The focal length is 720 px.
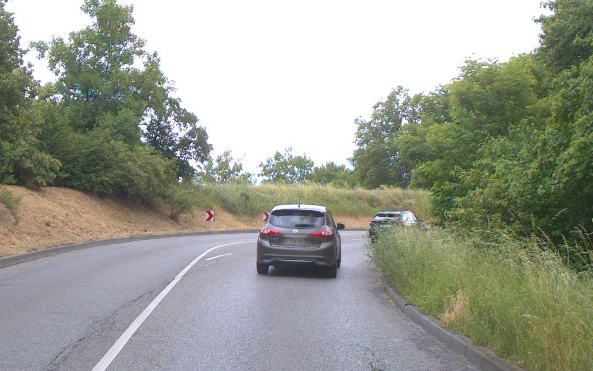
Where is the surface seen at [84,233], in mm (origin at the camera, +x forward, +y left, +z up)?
(25714, 7759, -1665)

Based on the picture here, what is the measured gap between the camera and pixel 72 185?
31.3 meters

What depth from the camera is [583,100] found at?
11.0 m

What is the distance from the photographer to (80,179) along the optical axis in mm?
31576

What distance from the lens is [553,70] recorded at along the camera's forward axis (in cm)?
1331

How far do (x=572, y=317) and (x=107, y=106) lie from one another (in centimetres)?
3549

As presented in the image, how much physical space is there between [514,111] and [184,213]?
22751 mm

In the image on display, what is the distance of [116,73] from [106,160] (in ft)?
21.4

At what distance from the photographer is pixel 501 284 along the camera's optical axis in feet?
24.2

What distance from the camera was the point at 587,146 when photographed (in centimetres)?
925

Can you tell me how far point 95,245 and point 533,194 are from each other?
48.6 feet

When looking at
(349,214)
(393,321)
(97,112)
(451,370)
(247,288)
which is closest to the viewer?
(451,370)

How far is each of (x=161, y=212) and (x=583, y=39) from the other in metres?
26.8

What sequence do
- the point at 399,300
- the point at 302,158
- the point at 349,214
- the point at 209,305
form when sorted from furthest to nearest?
the point at 302,158 → the point at 349,214 → the point at 399,300 → the point at 209,305

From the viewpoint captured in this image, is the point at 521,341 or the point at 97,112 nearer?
the point at 521,341

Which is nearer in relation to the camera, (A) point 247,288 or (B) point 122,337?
(B) point 122,337

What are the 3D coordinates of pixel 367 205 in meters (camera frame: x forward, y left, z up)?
(57.87, -5.71, -1.50)

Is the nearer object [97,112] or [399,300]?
[399,300]

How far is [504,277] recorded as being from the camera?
8037mm

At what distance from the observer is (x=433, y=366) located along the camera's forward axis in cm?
699

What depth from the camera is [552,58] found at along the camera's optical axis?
13812 mm

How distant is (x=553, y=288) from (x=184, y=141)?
39.1 metres

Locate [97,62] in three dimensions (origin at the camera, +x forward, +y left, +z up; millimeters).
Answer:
(37271, 10493, 6199)
